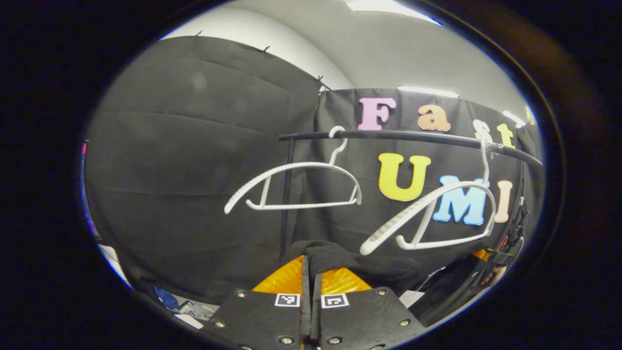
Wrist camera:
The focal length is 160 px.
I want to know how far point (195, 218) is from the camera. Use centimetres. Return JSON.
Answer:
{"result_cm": 57.1}
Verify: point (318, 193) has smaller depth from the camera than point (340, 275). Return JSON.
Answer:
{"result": false}
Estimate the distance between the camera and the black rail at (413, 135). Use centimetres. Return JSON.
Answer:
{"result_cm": 21.5}
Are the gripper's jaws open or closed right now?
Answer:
Nearly or fully closed
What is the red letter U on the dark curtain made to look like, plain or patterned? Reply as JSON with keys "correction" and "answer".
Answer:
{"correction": "The letter U is yellow, not red.", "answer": "plain"}
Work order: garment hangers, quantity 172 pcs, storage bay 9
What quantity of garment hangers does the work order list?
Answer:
172 pcs
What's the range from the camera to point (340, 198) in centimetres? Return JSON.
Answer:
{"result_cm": 94.2}
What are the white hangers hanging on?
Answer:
The white hangers are hanging on a black rail.
